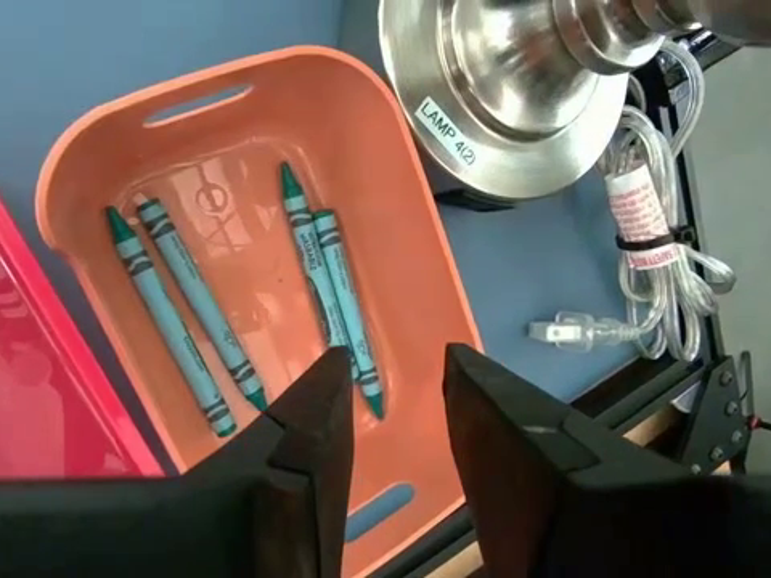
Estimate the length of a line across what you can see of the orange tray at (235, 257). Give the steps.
True size ≈ 15.8 cm
Edge pixels: (167, 81), (431, 527)
Apparent size = √((431 − 167)² + (527 − 81)²) = 518 px
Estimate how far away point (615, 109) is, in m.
0.224
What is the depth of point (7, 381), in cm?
17.2
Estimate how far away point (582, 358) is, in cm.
28.0
